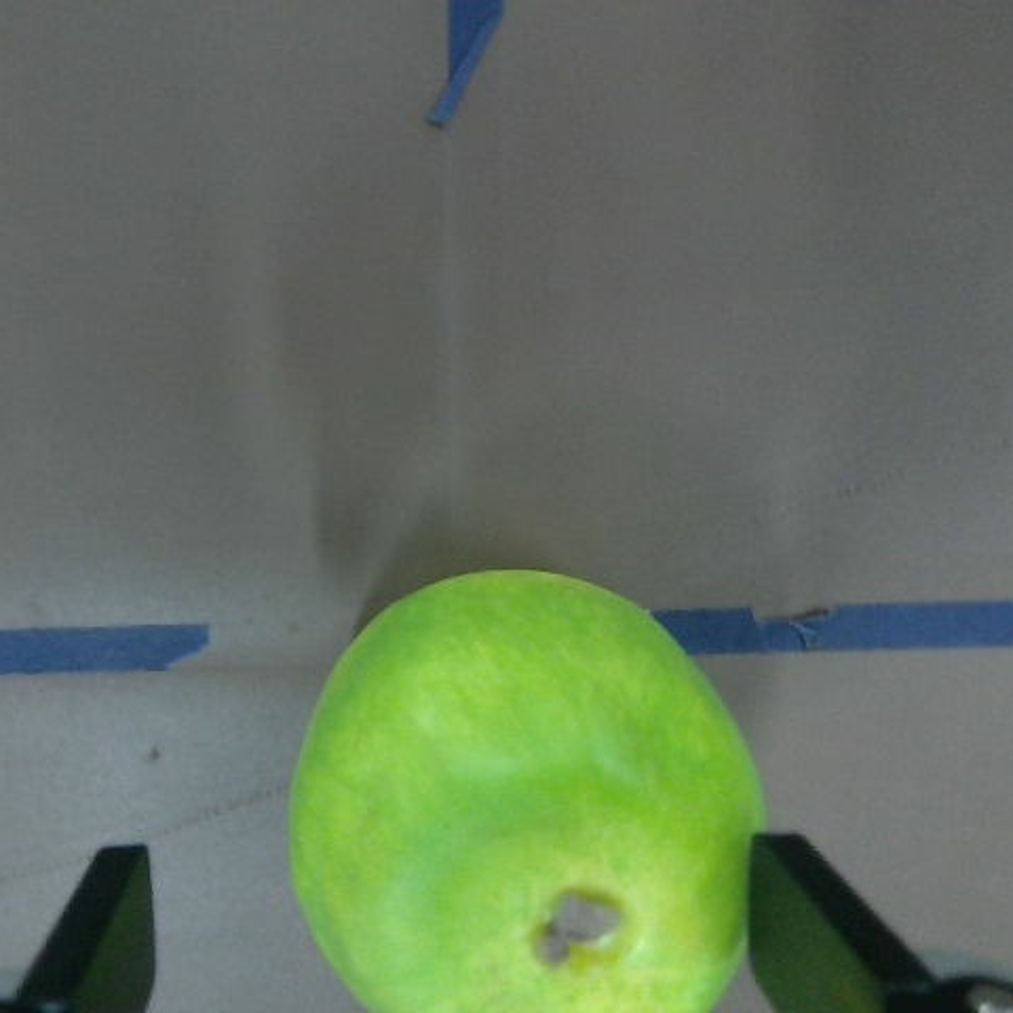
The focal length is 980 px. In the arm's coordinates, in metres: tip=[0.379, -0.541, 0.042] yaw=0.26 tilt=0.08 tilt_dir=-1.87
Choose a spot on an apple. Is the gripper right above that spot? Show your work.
Apple: pixel (528, 811)
Going straight down, the gripper lands at: (443, 859)
Error right in the picture ≈ 0.012 m
Error up in the picture ≈ 0.017 m
Picture right, in the arm's axes = (cos(yaw), sin(yaw)) = (cos(0.26), sin(0.26)) = (0.966, 0.257)
Picture up, in the arm's axes = (-sin(yaw), cos(yaw)) = (-0.257, 0.966)
Move = error right × picture right + error up × picture up = 0.012 × (0.966, 0.257) + 0.017 × (-0.257, 0.966) = (0.007, 0.020) m
Target = tip + move = (0.379, -0.541) + (0.007, 0.020) = (0.386, -0.521) m
Length of the move = √(0.007² + 0.020²) = 0.021 m
Lined up (within 0.02 m)? 0.021 ≥ 0.02, so no
